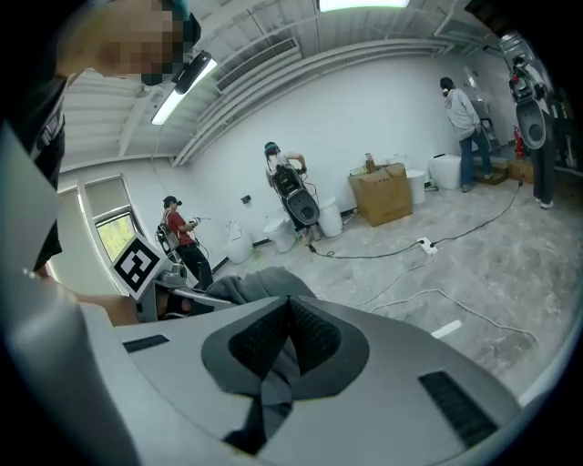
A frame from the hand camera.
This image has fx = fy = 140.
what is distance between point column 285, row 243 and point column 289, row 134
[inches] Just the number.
71.4
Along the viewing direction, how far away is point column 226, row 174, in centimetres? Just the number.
254.4
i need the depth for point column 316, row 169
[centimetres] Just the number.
216.9
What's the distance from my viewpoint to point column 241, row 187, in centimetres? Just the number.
258.1
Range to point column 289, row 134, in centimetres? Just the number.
203.1
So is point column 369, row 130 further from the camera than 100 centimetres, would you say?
Yes
